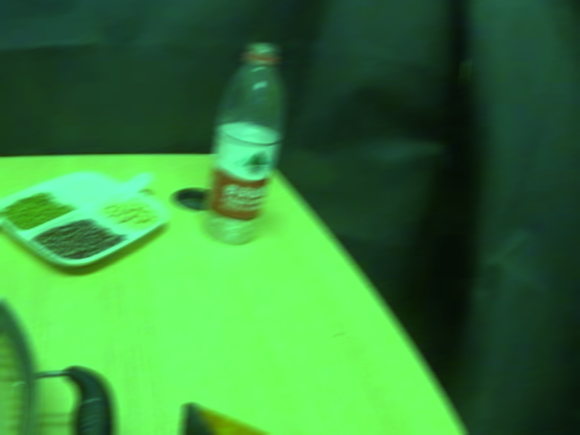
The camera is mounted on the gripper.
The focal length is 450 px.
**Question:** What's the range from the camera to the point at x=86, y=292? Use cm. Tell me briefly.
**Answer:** Looks like 34.2 centimeters.

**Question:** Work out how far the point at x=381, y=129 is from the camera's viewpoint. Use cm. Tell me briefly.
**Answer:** Around 74.4 centimeters.

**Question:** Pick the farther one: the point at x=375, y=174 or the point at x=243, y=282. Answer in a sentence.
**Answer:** The point at x=375, y=174 is deeper.

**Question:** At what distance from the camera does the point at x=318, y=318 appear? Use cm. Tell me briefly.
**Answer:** Looks like 38.9 centimeters.

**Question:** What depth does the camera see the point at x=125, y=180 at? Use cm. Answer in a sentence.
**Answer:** Its depth is about 55.1 centimeters.

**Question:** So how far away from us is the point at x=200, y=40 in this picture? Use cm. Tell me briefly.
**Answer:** Around 60.2 centimeters.

